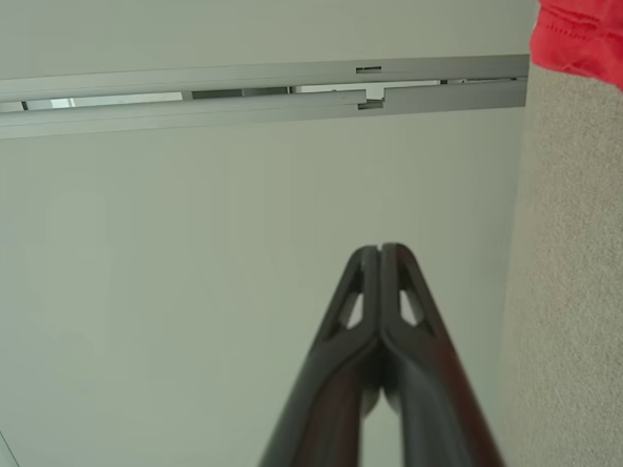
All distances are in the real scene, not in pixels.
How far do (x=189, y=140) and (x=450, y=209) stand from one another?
0.36m

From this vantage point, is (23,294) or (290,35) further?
(23,294)

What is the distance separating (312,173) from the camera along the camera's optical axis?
69.7 centimetres

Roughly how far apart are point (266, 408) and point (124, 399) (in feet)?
0.78

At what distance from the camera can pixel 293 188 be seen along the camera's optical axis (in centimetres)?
70.7

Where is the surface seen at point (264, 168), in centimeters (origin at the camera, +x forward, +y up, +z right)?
(69.5, 8.7, -6.2)

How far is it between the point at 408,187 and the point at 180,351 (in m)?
0.45

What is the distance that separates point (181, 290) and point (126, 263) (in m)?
0.09

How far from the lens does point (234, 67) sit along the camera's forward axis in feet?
2.07

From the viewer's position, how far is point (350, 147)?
2.223 feet

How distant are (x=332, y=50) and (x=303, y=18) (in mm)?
50

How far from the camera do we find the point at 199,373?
0.87m

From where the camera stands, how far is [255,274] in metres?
0.78

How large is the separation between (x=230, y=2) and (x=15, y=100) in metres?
0.29

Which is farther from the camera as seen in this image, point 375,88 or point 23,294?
point 23,294

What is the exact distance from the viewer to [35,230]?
2.480 ft

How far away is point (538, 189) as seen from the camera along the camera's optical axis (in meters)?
0.35

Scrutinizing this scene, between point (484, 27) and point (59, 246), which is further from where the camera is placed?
point (59, 246)

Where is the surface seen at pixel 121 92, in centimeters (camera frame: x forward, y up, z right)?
(65.3, 17.4, -23.2)

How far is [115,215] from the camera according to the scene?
73.8cm

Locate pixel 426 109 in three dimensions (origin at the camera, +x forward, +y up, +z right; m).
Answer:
(0.651, 0.160, 0.147)
